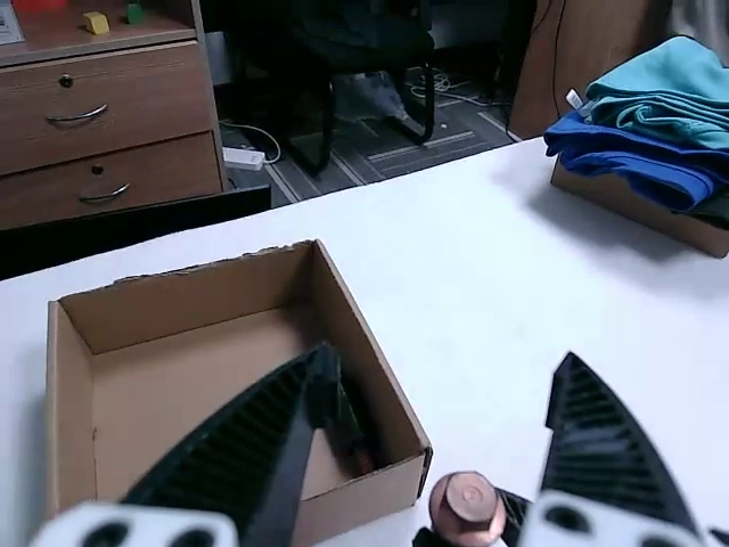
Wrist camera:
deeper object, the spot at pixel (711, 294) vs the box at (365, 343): the spot at pixel (711, 294)
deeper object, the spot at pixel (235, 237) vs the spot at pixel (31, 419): the spot at pixel (235, 237)
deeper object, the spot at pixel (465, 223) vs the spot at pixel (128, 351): the spot at pixel (465, 223)
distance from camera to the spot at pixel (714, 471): 0.272 m
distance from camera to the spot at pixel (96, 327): 0.278 m
